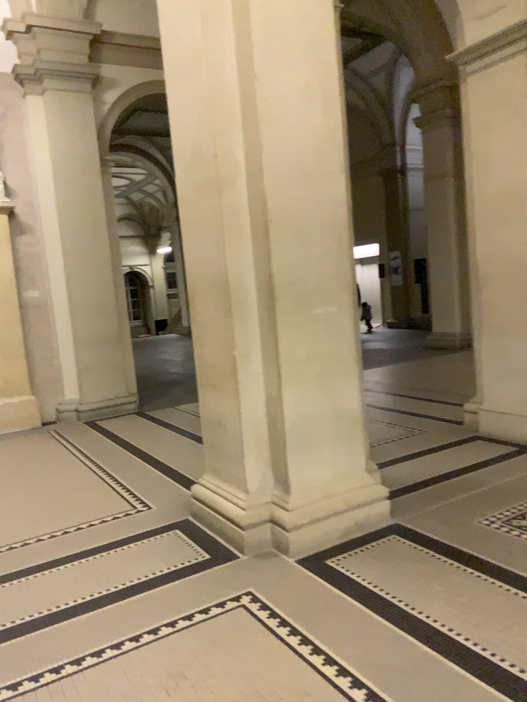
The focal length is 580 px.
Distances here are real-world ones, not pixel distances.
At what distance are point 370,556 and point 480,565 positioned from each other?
1.72 ft

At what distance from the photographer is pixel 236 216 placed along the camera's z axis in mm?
3102

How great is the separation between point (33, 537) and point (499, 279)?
390cm

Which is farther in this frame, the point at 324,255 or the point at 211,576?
the point at 324,255

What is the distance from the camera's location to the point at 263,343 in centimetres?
316

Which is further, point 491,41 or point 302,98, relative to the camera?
point 491,41

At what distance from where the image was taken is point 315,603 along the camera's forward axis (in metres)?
2.57

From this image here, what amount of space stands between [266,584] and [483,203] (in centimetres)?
349

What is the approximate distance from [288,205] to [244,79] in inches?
27.2

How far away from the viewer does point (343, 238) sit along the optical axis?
3.28m

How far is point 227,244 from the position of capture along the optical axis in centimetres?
314

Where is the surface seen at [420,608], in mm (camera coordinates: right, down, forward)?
(664, 1119, 2445)

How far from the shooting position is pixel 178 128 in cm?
326

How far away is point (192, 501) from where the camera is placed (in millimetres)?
3895

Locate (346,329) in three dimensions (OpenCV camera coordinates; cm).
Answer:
(47, -8, 329)

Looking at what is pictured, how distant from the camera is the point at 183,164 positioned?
3.26 m

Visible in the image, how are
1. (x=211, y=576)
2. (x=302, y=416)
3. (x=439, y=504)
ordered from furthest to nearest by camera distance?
(x=439, y=504) > (x=302, y=416) > (x=211, y=576)

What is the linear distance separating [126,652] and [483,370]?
3720 mm

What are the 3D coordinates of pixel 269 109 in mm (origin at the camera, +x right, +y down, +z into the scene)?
(34, -1202, 2986)

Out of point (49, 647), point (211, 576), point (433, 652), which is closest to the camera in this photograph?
point (433, 652)

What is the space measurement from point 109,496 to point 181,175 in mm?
2322

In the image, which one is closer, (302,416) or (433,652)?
(433,652)

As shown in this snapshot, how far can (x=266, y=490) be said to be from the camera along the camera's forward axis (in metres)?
3.25
